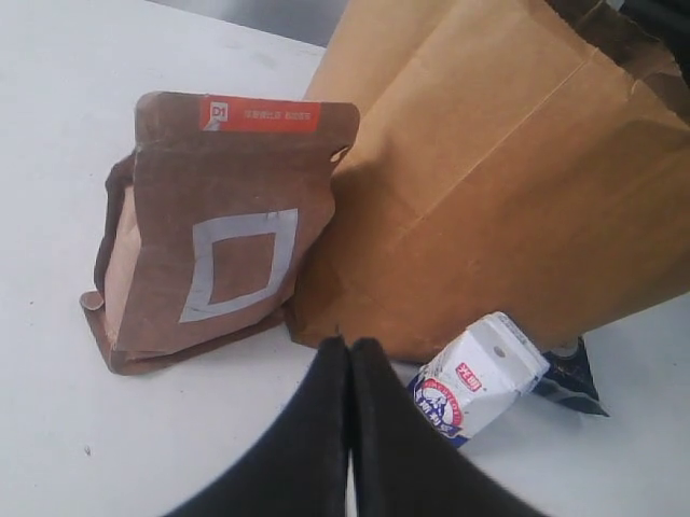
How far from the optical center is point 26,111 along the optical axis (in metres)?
0.412

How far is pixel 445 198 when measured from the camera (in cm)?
29.0

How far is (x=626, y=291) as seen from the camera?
1.098ft

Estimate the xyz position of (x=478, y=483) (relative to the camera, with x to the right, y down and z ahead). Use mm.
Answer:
(17, 31, 66)

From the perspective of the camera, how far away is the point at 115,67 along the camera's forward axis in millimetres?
505

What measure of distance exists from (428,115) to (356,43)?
68 millimetres

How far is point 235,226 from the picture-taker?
267mm

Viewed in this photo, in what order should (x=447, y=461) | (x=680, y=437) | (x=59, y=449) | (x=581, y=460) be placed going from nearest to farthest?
1. (x=447, y=461)
2. (x=59, y=449)
3. (x=581, y=460)
4. (x=680, y=437)

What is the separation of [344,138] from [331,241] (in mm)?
75

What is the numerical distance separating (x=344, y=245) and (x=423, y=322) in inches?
3.03

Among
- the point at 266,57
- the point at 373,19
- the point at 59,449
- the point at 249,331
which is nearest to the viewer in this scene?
the point at 59,449

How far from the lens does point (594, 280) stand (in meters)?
0.325

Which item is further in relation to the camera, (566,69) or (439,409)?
(439,409)

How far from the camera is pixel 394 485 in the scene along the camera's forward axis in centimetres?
6.5

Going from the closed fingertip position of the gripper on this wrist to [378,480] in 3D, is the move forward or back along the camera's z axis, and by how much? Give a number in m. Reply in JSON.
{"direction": "back", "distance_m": 0.053}

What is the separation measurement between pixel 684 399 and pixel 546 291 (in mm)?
312

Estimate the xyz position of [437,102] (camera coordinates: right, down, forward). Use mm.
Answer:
(50, -69, 281)

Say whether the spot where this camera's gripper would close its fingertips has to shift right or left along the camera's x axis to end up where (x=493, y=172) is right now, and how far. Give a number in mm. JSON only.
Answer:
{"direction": "right", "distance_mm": 77}

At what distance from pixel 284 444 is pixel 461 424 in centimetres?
27.2

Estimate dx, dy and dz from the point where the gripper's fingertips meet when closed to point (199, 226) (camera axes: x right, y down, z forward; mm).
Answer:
(-69, -35, 131)

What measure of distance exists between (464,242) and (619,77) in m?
0.113

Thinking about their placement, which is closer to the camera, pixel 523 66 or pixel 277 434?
pixel 277 434

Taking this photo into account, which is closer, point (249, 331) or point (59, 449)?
point (59, 449)

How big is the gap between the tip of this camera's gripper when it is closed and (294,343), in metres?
0.251

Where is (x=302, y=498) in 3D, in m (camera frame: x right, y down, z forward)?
(-0.005, 0.031, 0.062)

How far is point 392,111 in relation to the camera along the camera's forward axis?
0.958ft

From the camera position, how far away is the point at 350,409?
0.092 m
